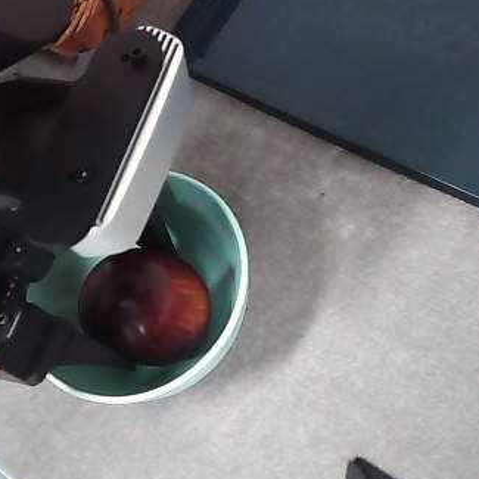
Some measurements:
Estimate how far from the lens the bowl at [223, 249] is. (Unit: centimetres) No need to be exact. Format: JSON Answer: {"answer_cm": 33}
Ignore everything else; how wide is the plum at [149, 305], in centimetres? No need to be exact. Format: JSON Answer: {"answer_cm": 7}
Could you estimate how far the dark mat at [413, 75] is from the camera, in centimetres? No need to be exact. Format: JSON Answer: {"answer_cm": 36}
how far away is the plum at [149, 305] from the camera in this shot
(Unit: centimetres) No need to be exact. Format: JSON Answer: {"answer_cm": 31}
